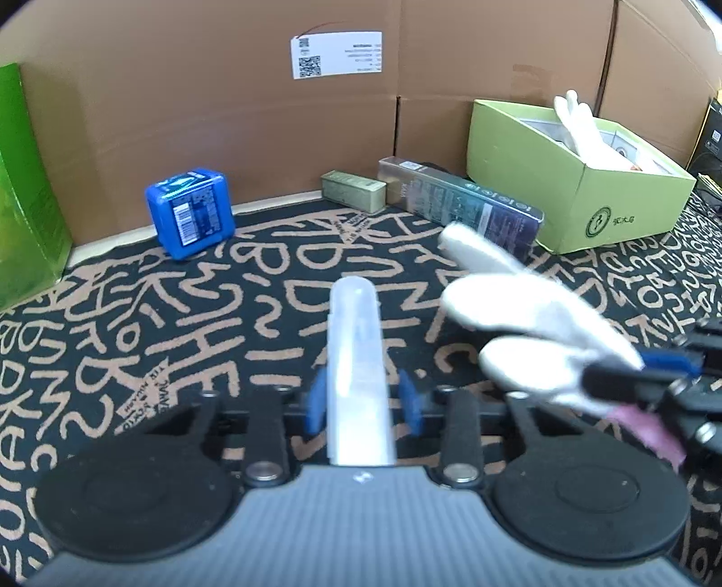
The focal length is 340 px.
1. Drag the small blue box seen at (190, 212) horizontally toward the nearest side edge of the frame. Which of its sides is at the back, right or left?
right
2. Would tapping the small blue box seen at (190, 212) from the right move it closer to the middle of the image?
no
